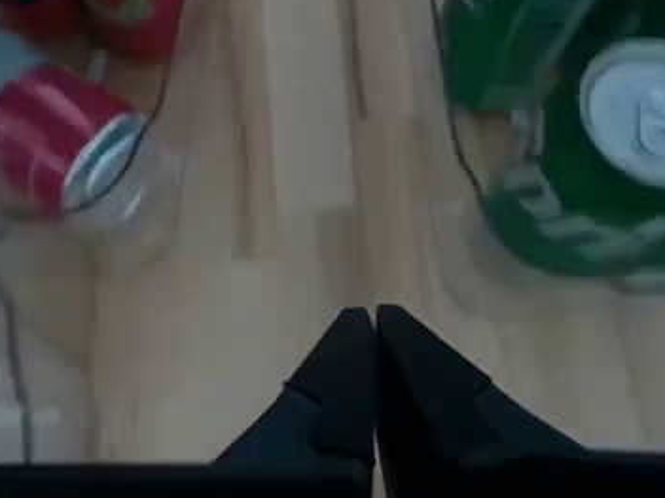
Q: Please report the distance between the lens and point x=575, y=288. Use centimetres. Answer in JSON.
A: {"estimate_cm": 31.7}
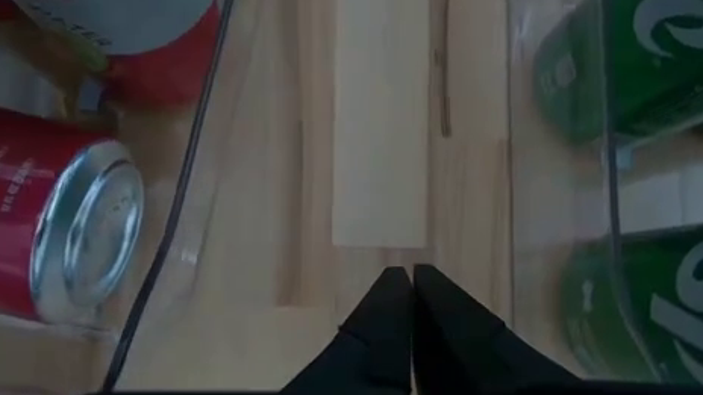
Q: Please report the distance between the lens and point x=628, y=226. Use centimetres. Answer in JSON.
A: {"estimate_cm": 23.0}
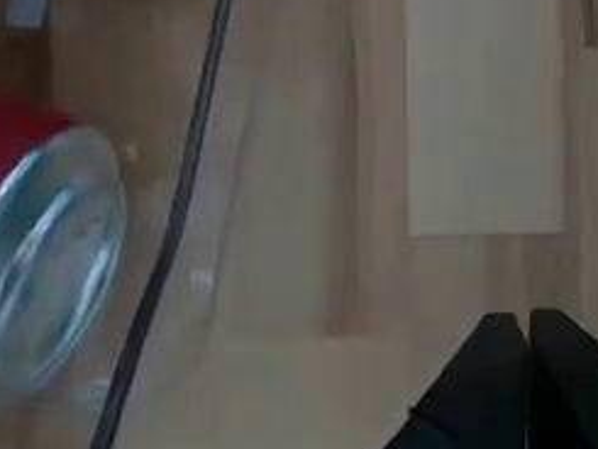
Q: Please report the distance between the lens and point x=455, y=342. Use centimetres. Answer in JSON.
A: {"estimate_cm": 20.3}
